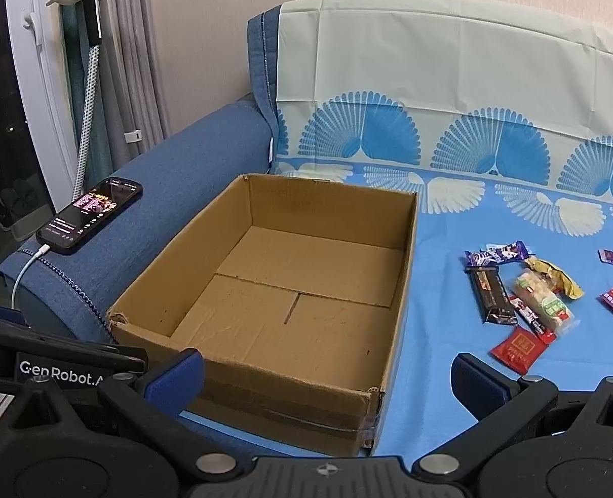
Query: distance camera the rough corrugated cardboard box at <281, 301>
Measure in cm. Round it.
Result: 50 centimetres.
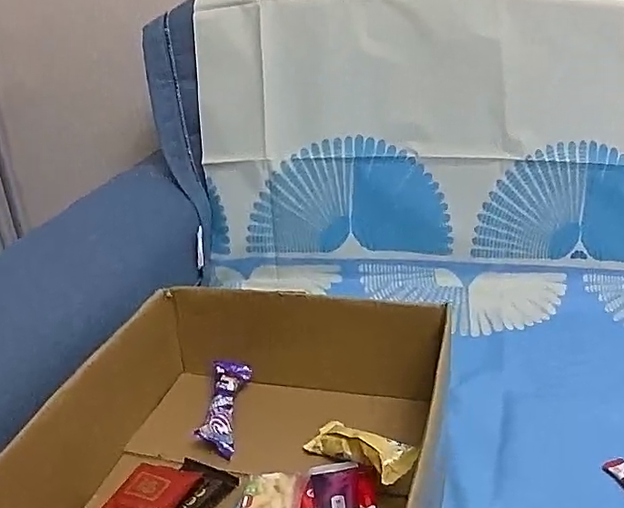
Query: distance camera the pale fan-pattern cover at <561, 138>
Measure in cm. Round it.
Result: 81 centimetres.
